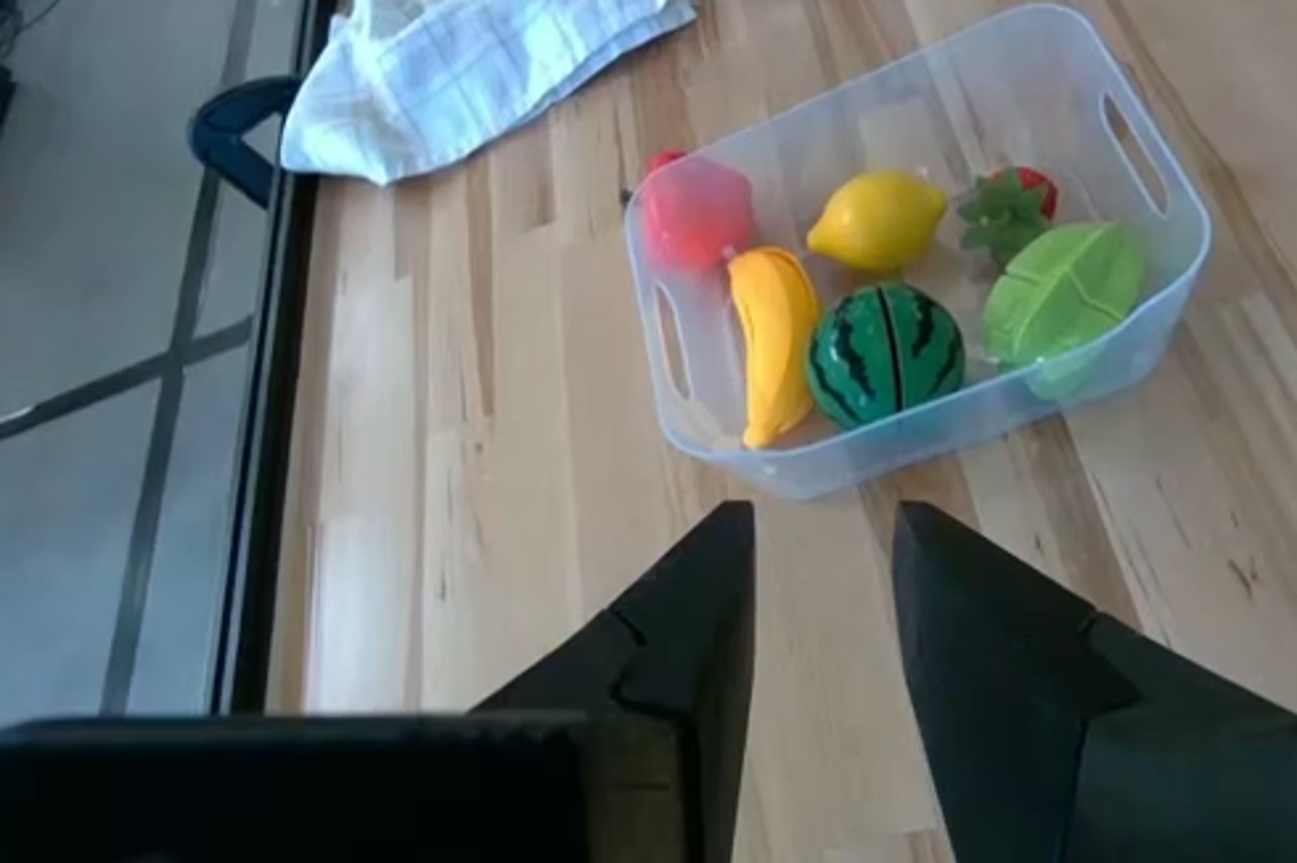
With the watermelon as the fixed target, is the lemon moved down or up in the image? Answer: down
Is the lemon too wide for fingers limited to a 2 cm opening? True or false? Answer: true
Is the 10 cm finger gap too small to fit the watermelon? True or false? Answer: false
